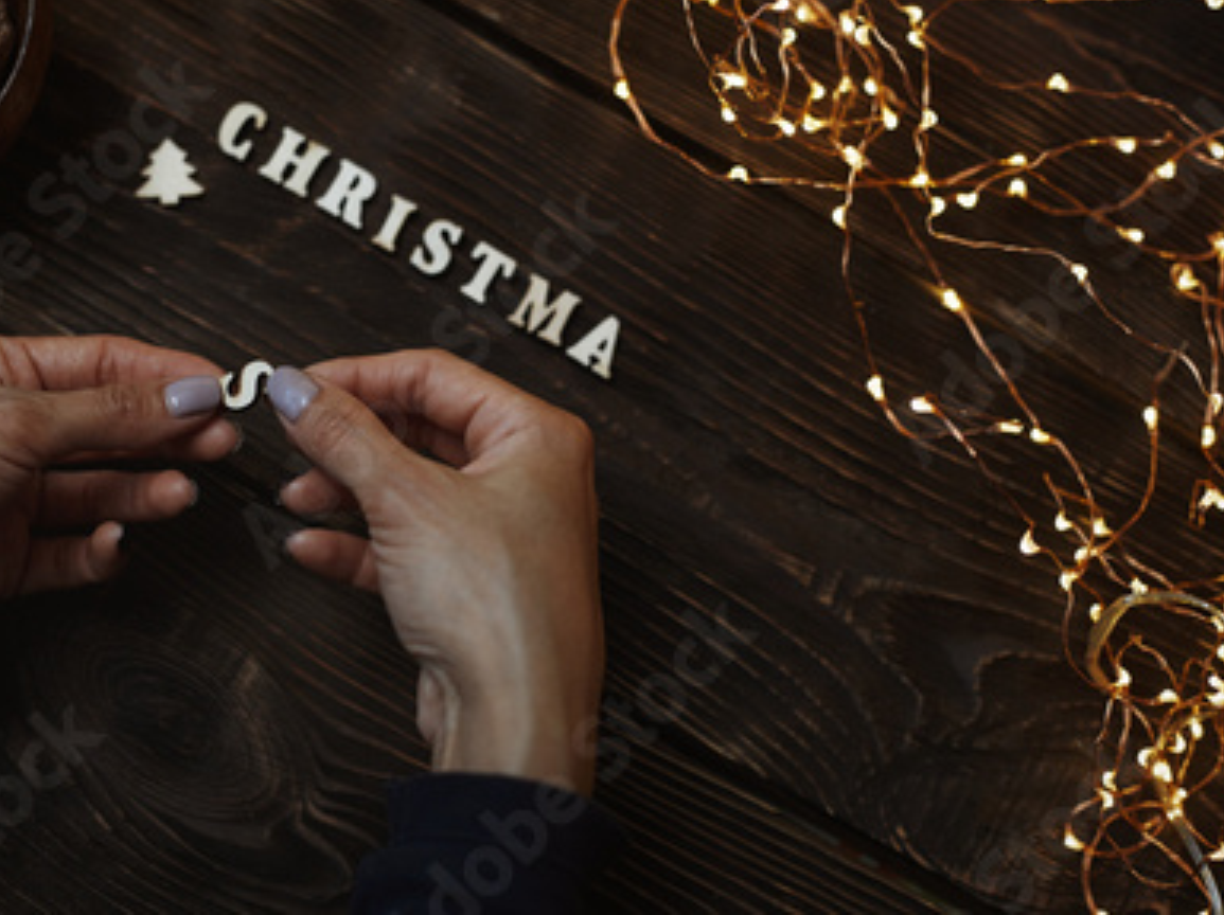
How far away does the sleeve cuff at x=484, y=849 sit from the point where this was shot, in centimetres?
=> 58.8 centimetres or so.
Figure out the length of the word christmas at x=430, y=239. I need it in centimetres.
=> close to 16.7 centimetres
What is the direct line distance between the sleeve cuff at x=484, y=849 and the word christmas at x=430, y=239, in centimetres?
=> Around 22.9 centimetres, point to point.
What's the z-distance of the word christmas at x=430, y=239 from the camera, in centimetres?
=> That's 70.5 centimetres.
